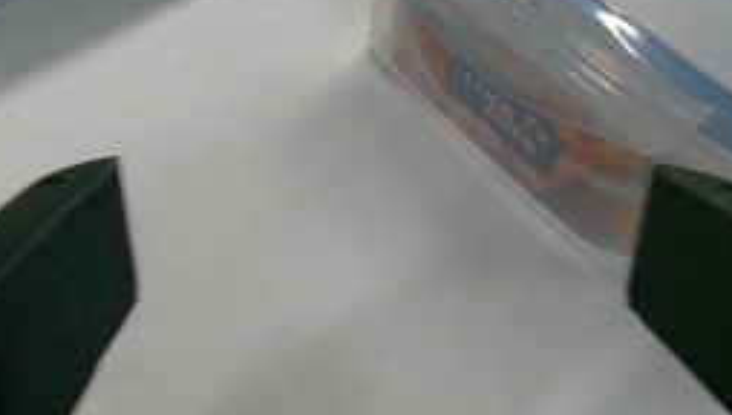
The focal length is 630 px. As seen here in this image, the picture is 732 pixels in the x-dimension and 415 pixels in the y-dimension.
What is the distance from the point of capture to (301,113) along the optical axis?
0.187 m

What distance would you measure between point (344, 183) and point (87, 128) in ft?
0.252

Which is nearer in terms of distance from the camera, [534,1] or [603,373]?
[534,1]

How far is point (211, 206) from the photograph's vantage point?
169 millimetres

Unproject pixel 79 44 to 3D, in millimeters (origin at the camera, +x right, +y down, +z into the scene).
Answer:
(-92, -52, 196)

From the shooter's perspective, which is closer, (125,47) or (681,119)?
(681,119)

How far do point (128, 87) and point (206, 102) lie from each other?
25 mm

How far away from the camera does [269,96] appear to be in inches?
7.45

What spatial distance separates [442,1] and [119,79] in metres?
0.102

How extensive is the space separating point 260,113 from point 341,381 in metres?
0.083

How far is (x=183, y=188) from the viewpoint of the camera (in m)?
0.171

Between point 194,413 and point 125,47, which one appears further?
point 125,47

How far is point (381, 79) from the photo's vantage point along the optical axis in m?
0.196

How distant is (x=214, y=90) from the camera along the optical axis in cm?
18.9

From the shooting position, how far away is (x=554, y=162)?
0.520 feet

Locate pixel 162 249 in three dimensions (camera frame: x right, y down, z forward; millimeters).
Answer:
(-53, 11, 161)

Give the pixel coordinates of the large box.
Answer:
(652, 24)

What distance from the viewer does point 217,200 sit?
0.169 meters
